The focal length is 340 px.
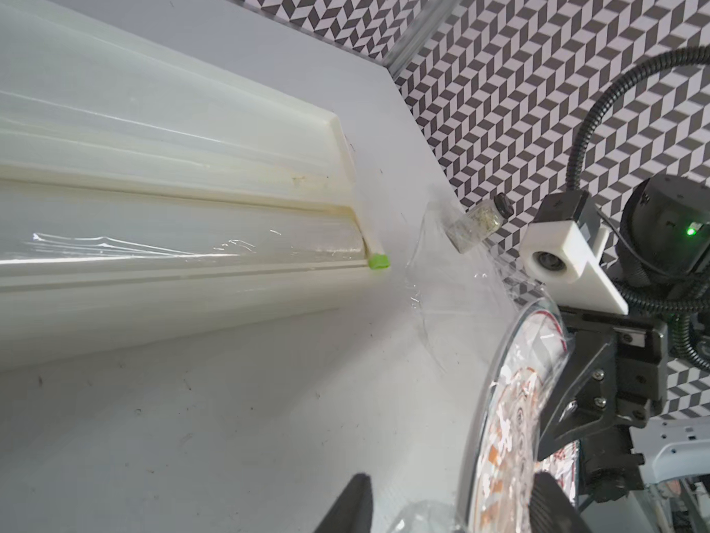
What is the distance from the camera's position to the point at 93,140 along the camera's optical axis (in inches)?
9.37

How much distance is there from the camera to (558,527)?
0.208ft

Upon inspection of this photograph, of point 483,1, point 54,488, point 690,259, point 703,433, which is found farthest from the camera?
point 483,1

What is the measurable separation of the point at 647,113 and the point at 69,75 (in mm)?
712

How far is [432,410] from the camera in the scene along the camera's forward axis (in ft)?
1.305

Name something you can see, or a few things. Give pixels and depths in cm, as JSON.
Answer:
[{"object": "plastic wrap", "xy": [445, 297], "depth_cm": 52.4}]

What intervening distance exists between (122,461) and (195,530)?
0.061 meters

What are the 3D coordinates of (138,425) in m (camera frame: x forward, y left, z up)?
(0.248, 0.135, -0.096)

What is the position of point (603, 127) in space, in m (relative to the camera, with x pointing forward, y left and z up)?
(0.541, -0.439, 0.231)

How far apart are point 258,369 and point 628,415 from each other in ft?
0.926

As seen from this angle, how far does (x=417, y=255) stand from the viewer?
20.81 inches

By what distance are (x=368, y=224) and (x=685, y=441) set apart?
427mm

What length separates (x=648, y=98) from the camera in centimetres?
49.3

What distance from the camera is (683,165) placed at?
47.9 cm

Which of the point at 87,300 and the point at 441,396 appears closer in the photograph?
the point at 87,300

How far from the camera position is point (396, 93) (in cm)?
77.3

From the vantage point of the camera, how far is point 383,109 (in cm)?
69.6

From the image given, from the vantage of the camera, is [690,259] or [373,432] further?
[373,432]
